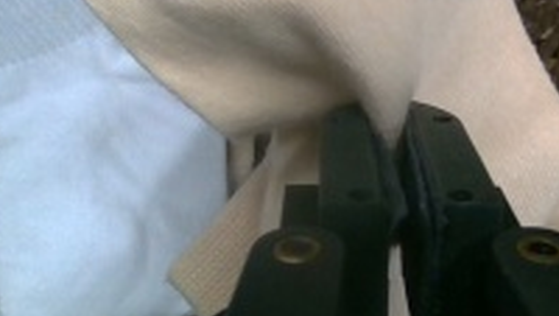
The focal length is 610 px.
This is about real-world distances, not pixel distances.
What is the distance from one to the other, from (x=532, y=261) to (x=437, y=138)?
0.103ft

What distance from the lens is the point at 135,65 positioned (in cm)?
21.3

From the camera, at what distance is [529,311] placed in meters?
0.061

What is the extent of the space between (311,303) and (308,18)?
0.171 feet

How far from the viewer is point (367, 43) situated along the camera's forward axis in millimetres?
106

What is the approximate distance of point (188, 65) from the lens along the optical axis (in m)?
0.115

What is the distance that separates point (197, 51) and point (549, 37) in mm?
128

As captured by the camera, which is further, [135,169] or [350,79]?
[135,169]

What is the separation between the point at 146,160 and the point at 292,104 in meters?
0.101

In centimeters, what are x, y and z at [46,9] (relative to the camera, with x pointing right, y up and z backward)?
(-7.6, 4.9, -20.1)

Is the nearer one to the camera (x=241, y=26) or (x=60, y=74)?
(x=241, y=26)

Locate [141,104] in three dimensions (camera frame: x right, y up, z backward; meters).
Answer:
(-0.048, 0.019, -0.216)

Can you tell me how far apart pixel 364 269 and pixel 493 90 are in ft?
0.235

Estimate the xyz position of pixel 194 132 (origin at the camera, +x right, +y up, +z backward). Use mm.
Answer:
(-30, 9, -220)

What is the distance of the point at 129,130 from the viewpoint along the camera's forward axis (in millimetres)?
215

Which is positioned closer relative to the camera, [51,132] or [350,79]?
[350,79]

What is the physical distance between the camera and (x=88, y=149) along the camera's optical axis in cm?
21.2

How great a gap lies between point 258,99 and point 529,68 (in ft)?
0.208

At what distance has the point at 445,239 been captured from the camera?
0.255 ft

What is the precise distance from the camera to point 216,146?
22.2 centimetres

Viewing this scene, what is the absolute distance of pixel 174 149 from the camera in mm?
219
